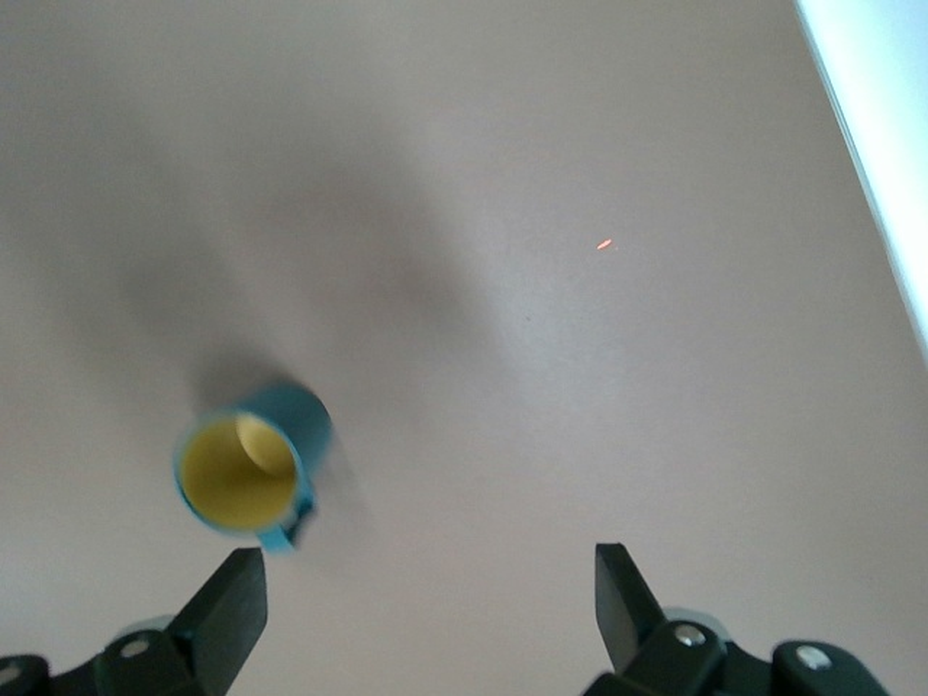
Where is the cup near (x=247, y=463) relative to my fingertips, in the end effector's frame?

Left: 15.5 centimetres, down: 5.6 centimetres, forward: 25.9 centimetres.

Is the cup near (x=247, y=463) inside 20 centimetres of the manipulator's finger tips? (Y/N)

N.

